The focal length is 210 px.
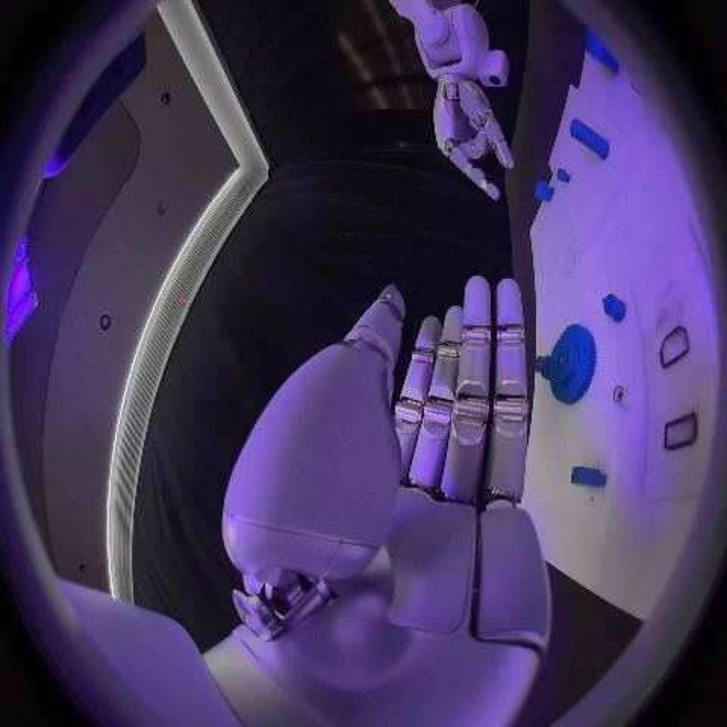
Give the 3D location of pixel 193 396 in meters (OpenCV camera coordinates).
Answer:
(-0.765, 0.107, 0.708)

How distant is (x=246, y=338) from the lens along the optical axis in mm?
726

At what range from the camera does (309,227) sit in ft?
2.712

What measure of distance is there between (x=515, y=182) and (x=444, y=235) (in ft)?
1.168

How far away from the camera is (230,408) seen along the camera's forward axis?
0.658m

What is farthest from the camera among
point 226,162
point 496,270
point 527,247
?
point 226,162

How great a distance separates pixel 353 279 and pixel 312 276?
167mm

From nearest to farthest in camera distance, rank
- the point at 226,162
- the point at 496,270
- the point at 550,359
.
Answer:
the point at 550,359
the point at 496,270
the point at 226,162

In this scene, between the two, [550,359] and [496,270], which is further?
[496,270]

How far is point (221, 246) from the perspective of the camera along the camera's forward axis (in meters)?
0.974

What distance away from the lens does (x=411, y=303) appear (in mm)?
630

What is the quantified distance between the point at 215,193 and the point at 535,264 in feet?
4.876

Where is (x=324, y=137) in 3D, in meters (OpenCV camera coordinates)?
(-0.259, -1.131, 0.950)

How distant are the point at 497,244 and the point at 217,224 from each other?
4.709 ft

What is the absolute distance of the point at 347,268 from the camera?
0.716 meters

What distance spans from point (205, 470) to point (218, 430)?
14.5cm

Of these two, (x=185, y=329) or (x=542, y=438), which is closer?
(x=542, y=438)

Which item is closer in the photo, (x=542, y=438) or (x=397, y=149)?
(x=542, y=438)

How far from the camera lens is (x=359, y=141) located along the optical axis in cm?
93.9

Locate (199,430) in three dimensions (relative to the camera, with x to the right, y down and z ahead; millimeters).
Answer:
(-683, 213, 655)

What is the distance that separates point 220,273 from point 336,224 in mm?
673

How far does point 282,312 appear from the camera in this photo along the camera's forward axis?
720 mm

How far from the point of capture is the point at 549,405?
167mm
